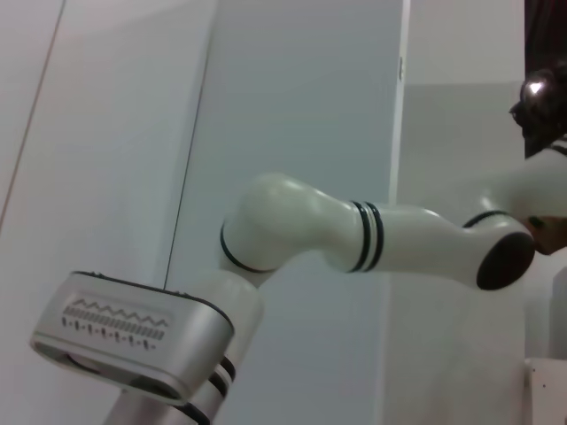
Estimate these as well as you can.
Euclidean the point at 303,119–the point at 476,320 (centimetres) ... 101.9
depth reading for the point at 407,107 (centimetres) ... 199.3
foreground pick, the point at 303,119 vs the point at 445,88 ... point at 303,119
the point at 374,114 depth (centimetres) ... 92.3
